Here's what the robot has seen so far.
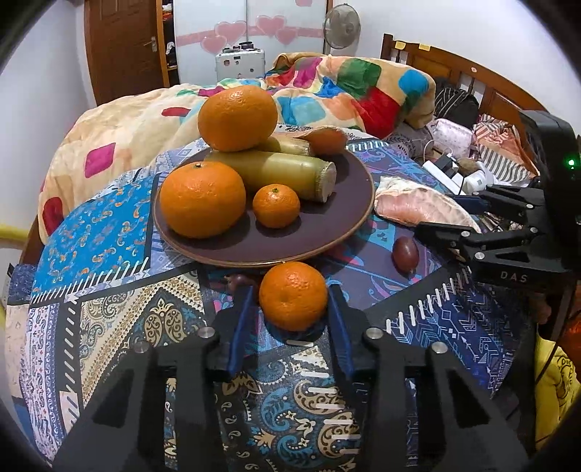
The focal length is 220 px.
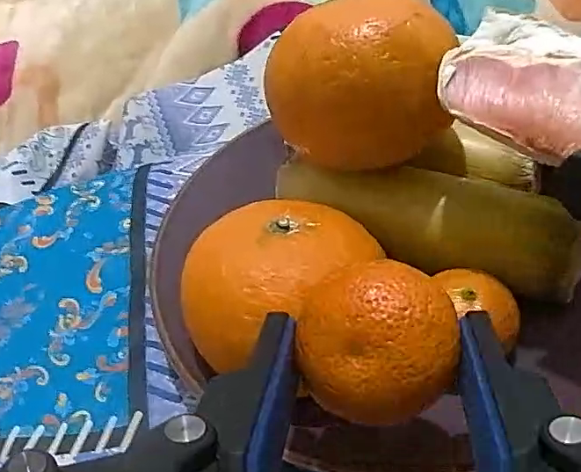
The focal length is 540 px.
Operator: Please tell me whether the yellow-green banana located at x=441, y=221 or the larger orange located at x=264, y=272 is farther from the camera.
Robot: The yellow-green banana
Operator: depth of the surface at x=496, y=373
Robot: 90 millimeters
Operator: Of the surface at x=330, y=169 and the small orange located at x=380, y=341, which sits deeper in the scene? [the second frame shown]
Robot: The surface at x=330, y=169
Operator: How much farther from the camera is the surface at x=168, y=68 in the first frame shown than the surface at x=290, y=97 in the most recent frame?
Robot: 1075 millimeters
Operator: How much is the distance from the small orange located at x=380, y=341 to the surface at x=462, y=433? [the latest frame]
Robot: 61 millimeters
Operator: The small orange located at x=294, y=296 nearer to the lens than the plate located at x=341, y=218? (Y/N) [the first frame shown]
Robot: Y
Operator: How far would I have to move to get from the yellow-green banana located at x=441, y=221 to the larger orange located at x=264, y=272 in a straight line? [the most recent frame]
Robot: 62 millimeters
